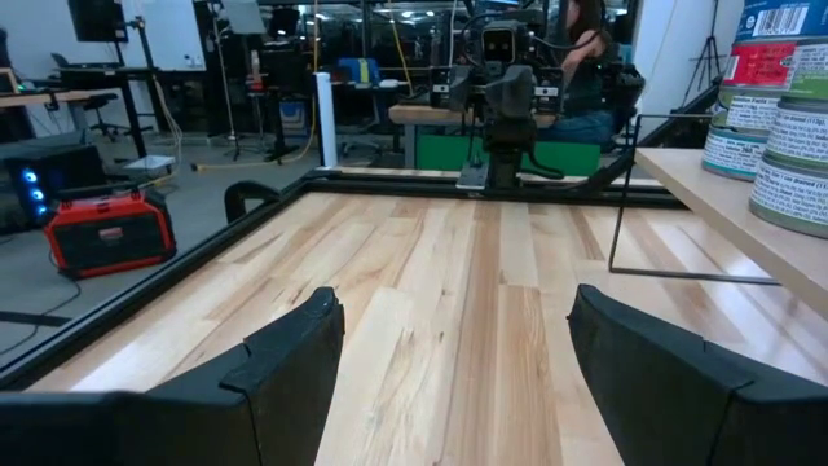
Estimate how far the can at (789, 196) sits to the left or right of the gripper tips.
19.5 centimetres to the right

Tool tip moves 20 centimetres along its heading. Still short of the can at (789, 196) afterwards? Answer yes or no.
No

